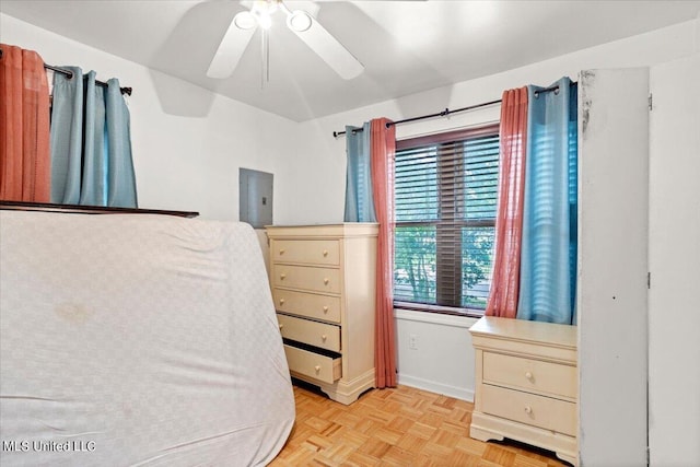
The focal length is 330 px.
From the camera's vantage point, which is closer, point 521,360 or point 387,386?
point 521,360

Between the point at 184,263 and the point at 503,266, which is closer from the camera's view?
the point at 184,263

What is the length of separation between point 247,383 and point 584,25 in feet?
8.45

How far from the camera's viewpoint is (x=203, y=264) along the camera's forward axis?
1.64 metres

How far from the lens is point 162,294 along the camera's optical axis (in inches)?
58.0

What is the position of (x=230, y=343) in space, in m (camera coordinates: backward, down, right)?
(-1.66, 0.55, -0.60)

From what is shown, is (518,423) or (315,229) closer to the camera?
(518,423)

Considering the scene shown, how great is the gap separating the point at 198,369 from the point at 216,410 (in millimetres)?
214

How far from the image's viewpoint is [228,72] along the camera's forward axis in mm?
1651

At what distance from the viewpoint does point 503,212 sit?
7.05ft

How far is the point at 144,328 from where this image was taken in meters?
1.39

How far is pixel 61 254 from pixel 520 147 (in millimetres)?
2403

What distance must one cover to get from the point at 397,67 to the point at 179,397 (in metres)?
2.23

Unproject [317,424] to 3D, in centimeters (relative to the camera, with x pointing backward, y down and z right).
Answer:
(-205, 118, -20)

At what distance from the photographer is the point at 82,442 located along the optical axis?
1.17 metres

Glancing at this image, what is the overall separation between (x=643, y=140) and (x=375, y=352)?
206 cm

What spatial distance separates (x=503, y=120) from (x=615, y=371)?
1523 mm

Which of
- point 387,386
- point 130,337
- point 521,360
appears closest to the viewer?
point 130,337

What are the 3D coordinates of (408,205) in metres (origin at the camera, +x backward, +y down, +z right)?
(-2.69, -0.23, 0.47)

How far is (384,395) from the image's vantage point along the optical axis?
2451 millimetres

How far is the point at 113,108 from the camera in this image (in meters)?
1.94

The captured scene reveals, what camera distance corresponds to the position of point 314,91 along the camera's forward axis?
2.58 m

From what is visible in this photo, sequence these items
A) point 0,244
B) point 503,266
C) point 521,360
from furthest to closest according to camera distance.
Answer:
point 503,266
point 521,360
point 0,244
